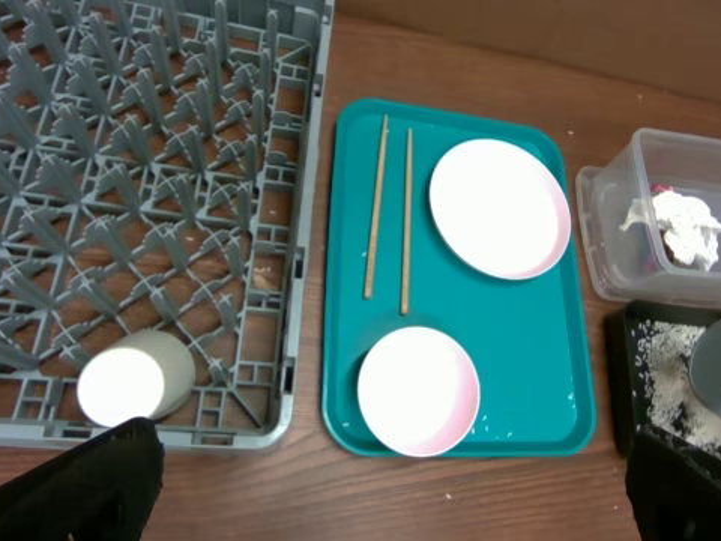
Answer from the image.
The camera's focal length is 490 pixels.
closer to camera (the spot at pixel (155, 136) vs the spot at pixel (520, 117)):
The spot at pixel (155, 136).
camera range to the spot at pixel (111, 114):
20.8in.
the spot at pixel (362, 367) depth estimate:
17.9in.
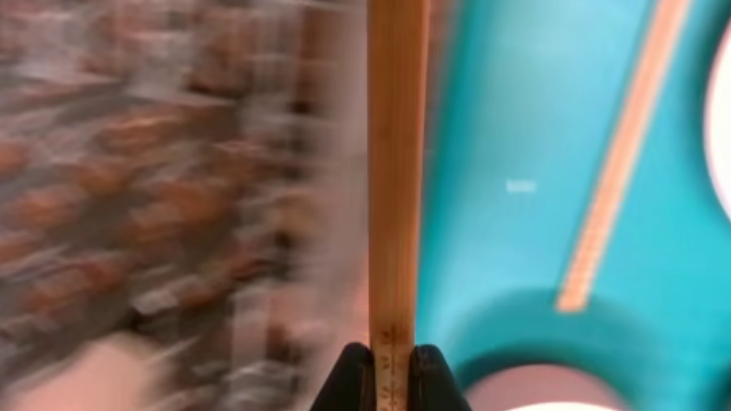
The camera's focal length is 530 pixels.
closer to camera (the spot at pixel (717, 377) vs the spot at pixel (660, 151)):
The spot at pixel (660, 151).
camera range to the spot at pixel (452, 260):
10.9in.
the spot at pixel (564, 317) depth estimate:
11.0in.
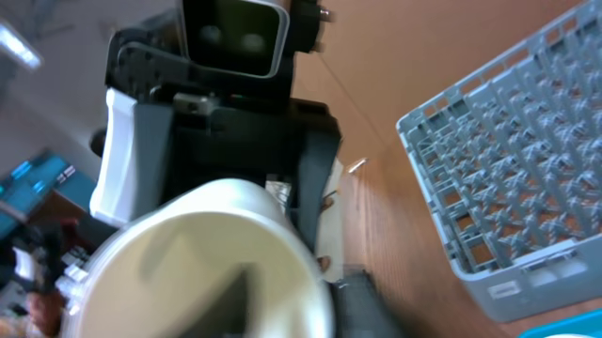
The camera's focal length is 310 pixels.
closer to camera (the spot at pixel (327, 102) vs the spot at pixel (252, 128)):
The spot at pixel (252, 128).
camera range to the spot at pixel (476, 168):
24.4in.
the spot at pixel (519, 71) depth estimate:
26.9in.
